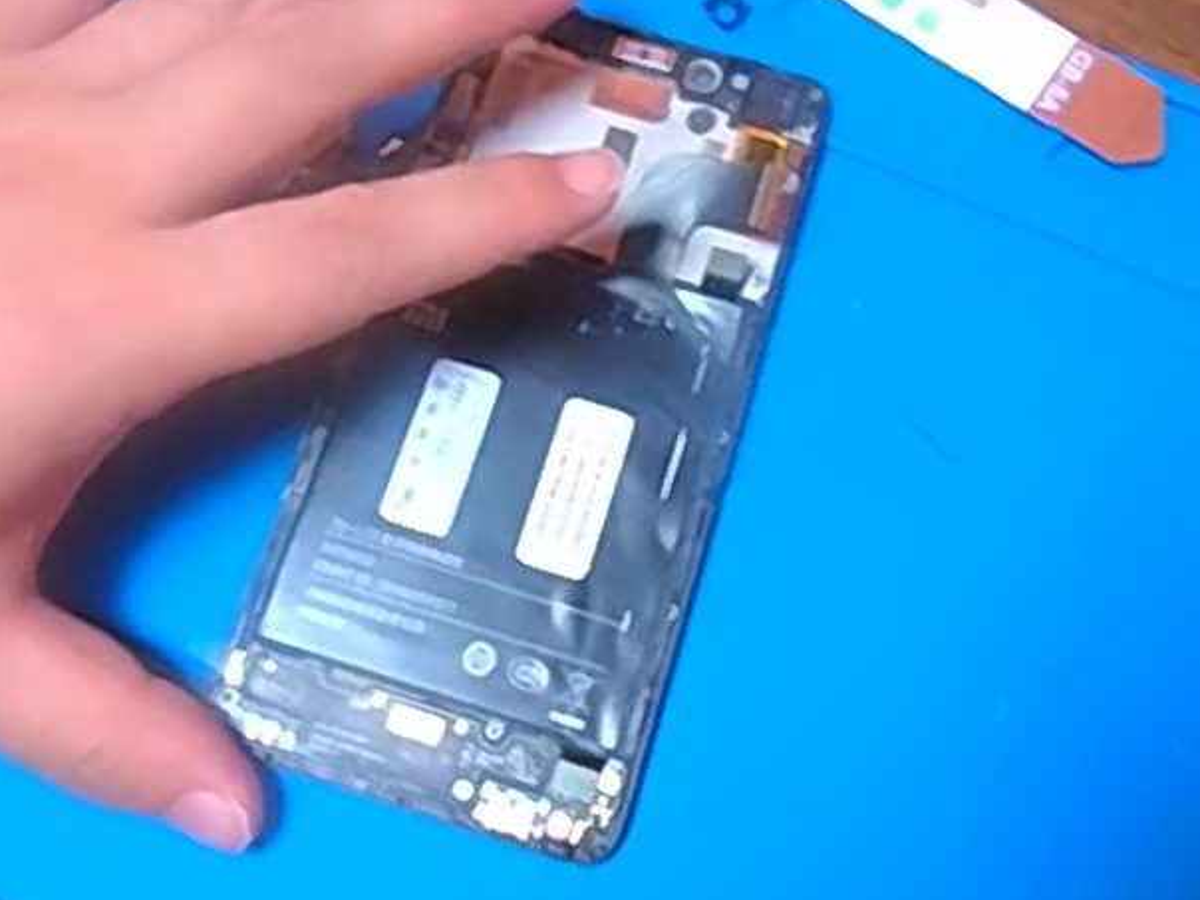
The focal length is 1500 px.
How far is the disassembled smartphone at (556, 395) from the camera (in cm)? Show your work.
Opposite edges: (632, 28), (400, 810)
Real size parallel to the image plane ≈ 14.7 cm
Size in the image = √((632 − 400)² + (810 − 28)²) = 816 px
Distance from the camera = focal length × real size ÷ size in the image = 1500 × 14.7 ÷ 816 = 27.0 cm
